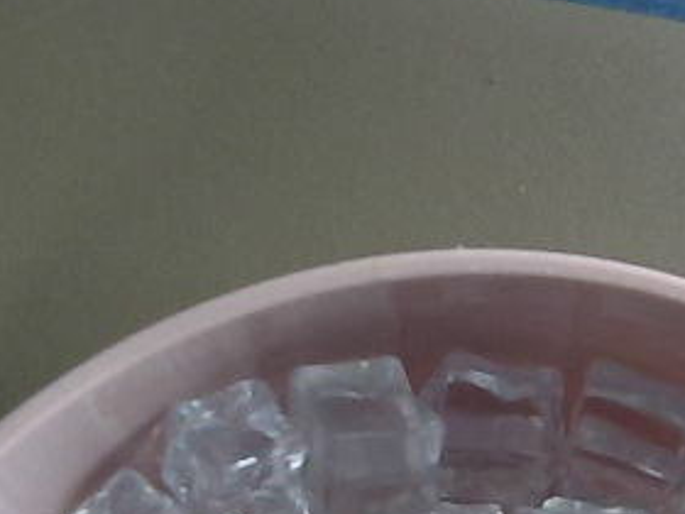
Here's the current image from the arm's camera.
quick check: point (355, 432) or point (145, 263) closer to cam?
Closer: point (355, 432)
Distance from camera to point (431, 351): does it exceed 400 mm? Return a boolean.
False
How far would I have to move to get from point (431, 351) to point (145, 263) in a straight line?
Best guess: 83 mm.
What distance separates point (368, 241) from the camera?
256 mm.
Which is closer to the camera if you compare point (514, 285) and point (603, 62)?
Point (514, 285) is in front.
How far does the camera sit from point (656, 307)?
Approximately 160 mm.
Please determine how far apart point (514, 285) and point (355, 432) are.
It's about 52 mm.
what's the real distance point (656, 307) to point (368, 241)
Roughly 104 mm.
